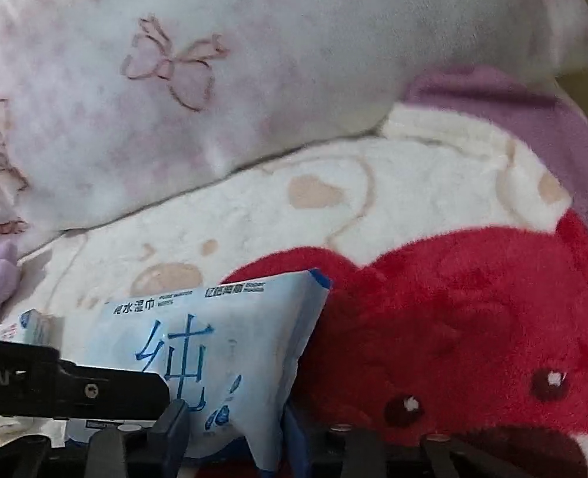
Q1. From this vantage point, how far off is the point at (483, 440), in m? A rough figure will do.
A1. 0.11 meters.

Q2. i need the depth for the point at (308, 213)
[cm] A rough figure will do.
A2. 23 centimeters.

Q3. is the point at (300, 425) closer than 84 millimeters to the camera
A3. No.

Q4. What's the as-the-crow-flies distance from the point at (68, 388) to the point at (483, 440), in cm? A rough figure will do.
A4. 13 centimeters.

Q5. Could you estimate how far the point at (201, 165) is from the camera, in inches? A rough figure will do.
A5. 11 inches.

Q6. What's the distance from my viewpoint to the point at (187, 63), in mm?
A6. 253 millimeters.

